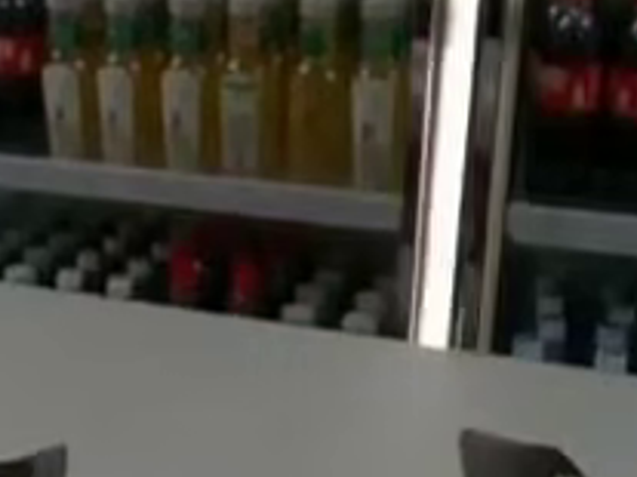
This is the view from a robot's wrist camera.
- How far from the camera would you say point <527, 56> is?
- 103.3 cm
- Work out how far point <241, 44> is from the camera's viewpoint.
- 109.3 cm
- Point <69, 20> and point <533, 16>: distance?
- 50.7 cm
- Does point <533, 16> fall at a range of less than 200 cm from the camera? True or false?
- True
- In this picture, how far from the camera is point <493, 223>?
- 104.3 cm
